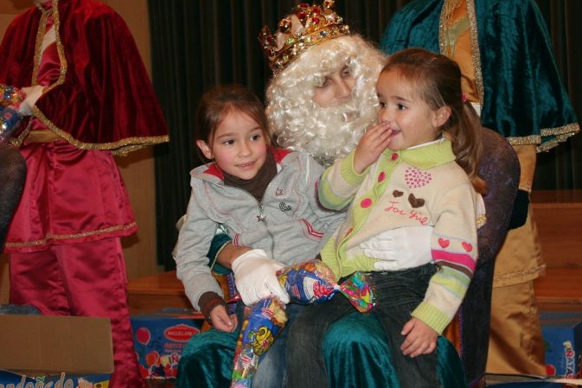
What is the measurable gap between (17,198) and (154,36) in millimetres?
3237

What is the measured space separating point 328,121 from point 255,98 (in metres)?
0.30

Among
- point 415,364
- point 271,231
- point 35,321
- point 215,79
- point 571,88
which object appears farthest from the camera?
point 215,79

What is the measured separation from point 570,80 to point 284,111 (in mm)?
2488

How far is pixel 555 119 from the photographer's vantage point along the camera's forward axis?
2949 millimetres

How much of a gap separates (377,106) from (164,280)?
209cm

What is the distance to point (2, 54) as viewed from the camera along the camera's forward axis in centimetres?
347

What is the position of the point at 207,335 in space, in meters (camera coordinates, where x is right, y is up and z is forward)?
(-0.20, -0.35, 2.22)

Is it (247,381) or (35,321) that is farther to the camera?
(35,321)

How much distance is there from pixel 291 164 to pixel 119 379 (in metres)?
1.43

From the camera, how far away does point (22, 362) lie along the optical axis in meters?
3.25

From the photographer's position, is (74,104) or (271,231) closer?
(271,231)

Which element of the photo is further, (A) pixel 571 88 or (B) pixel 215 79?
(B) pixel 215 79

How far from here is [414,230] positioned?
2.08 meters

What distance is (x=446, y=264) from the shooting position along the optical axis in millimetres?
2006

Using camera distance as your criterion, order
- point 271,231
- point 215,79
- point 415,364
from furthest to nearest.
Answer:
point 215,79, point 271,231, point 415,364

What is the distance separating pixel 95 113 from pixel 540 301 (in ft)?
6.05

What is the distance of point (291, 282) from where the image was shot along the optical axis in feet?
6.92

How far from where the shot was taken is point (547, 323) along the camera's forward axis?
10.9 ft

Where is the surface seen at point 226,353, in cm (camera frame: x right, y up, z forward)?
(-16, -38, 216)

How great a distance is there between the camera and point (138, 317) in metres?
3.83

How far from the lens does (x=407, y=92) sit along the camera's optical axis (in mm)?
2127

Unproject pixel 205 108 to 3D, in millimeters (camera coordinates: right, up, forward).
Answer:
(-225, 225, 2371)
